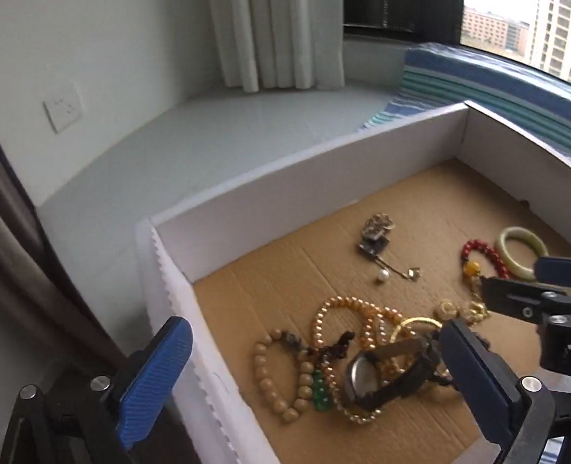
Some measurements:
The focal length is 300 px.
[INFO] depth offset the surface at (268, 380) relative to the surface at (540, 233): -6.1 cm.
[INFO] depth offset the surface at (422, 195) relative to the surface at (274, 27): -22.2 cm.
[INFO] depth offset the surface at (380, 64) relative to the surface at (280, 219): 30.4 cm.
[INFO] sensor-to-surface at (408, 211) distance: 34.5 cm.
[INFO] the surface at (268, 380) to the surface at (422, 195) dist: 29.3 cm.
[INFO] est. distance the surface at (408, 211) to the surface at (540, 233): 19.6 cm.
